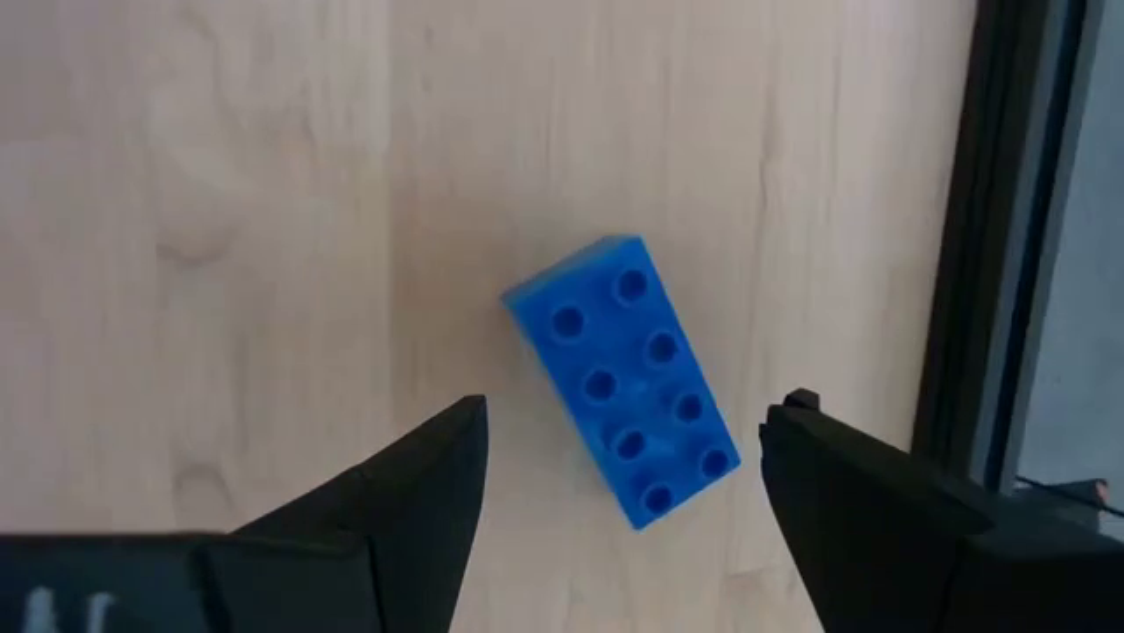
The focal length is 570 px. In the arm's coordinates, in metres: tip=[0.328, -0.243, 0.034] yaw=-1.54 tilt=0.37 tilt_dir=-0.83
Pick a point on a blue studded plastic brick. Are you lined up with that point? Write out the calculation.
Blue studded plastic brick: pixel (626, 377)
Where the gripper would land: (597, 399)
Offset right in the picture ≈ 0.007 m
Offset up in the picture ≈ 0.005 m
Picture right, in the arm's axes = (cos(yaw), sin(yaw)) = (cos(-1.54), sin(-1.54)) = (0.031, -1.000)
Picture up, in the arm's axes = (-sin(yaw), cos(yaw)) = (1.000, 0.031)
Move = offset right * picture right + offset up * picture up = 0.007 * (0.031, -1.000) + 0.005 * (1.000, 0.031) = (0.005, -0.007) m
New position = tip + move = (0.328, -0.243) + (0.005, -0.007) = (0.333, -0.250) m
Distance to move = sqrt(0.005^2 + (-0.007)^2) = 0.009 m
Lined up (within 0.02 m)? 0.009 < 0.02, so yes
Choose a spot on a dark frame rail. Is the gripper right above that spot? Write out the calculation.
Dark frame rail: pixel (1010, 229)
Where the gripper would land: (597, 399)
Offset right in the picture ≈ 0.116 m
Offset up in the picture ≈ 0.037 m
Picture right, in the arm's axes = (cos(yaw), sin(yaw)) = (cos(-1.54), sin(-1.54)) = (0.031, -1.000)
Picture up, in the arm's axes = (-sin(yaw), cos(yaw)) = (1.000, 0.031)
Move = offset right * picture right + offset up * picture up = 0.116 * (0.031, -1.000) + 0.037 * (1.000, 0.031) = (0.041, -0.115) m
New position = tip + move = (0.328, -0.243) + (0.041, -0.115) = (0.369, -0.358) m
Distance to move = sqrt(0.041^2 + (-0.115)^2) = 0.122 m
Lined up (within 0.02 m)? 0.122 >= 0.02, so no
